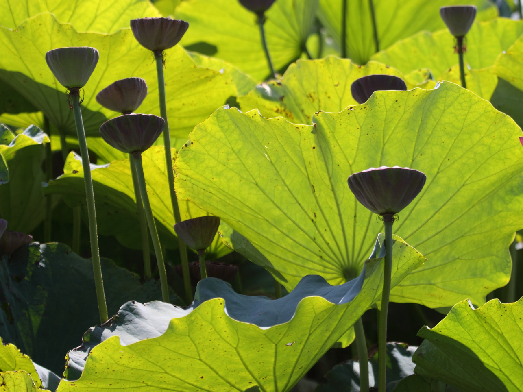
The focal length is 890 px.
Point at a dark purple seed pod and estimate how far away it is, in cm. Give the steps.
Location: (386, 188)
Endpoints: (351, 190), (425, 183)
Span in the image = √((425 - 351)² + (190 - 183)²) = 74 px
Physical span ≈ 9.0 cm
Distance = focal length × physical span / span in the image = 890 × 9.0 / 74 = 108.2 cm
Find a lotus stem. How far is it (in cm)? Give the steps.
Location: (171, 182)
Endpoints: (155, 53), (189, 302)
Span in the image = √((189 - 155)² + (302 - 53)²) = 251 px
Physical span ≈ 40.6 cm
Distance = focal length × physical span / span in the image = 890 × 40.6 / 251 = 144.0 cm
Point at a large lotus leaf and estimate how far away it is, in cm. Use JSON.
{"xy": [326, 212], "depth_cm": 138.2}
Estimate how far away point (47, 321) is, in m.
1.46
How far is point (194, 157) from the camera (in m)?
1.36
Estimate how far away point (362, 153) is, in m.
1.39
